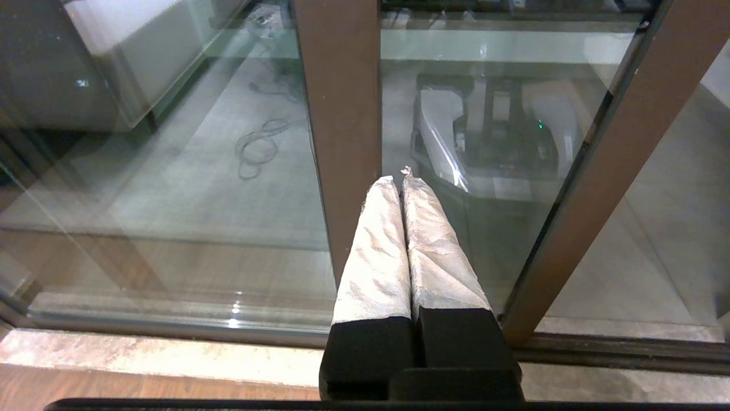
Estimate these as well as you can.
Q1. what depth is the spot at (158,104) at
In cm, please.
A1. Roughly 53.8 cm.

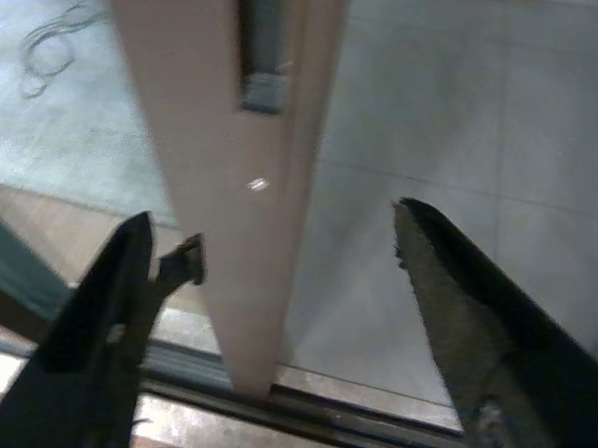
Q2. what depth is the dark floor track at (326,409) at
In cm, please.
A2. Roughly 109.6 cm.

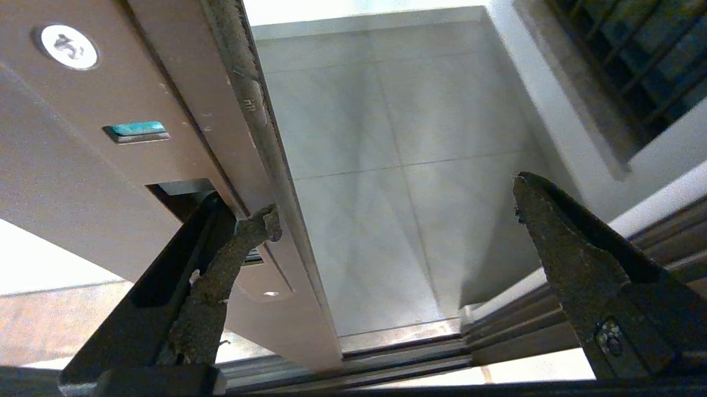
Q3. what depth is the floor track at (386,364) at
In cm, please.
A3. Roughly 106.3 cm.

